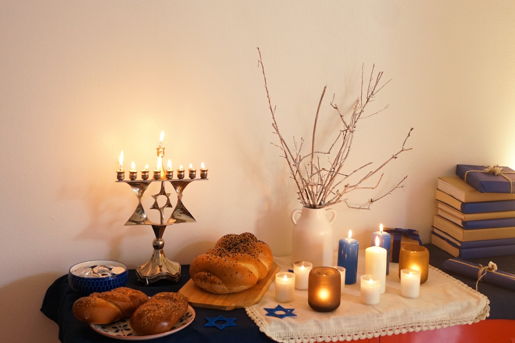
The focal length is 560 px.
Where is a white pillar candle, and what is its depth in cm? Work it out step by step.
Position in the image: (376, 263)
Opposite edges: (375, 237), (382, 293)
Size in the image = √((382 - 375)² + (293 - 237)²) = 56 px
Physical size ≈ 14.4 cm
Distance from the camera = focal length · physical size / size in the image = 560 · 14.4 / 56 = 144.0 cm
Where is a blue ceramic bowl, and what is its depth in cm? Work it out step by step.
Position in the image: (96, 282)
Opposite edges: (68, 281), (128, 274)
Size in the image = √((128 - 68)² + (281 - 274)²) = 60 px
Physical size ≈ 14.3 cm
Distance from the camera = focal length · physical size / size in the image = 560 · 14.3 / 60 = 133.5 cm
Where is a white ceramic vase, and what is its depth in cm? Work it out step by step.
Position in the image: (312, 236)
Opposite edges: (312, 208), (313, 267)
Size in the image = √((313 - 312)² + (267 - 208)²) = 59 px
Physical size ≈ 15.8 cm
Distance from the camera = focal length · physical size / size in the image = 560 · 15.8 / 59 = 150.0 cm
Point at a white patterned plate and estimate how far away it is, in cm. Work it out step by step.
Position in the image: (131, 334)
Opposite edges: (94, 329), (192, 320)
Size in the image = √((192 - 94)² + (329 - 320)²) = 98 px
Physical size ≈ 21.5 cm
Distance from the camera = focal length · physical size / size in the image = 560 · 21.5 / 98 = 122.9 cm
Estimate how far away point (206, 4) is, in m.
1.561
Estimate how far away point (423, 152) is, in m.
1.831
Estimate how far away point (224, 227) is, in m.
1.659
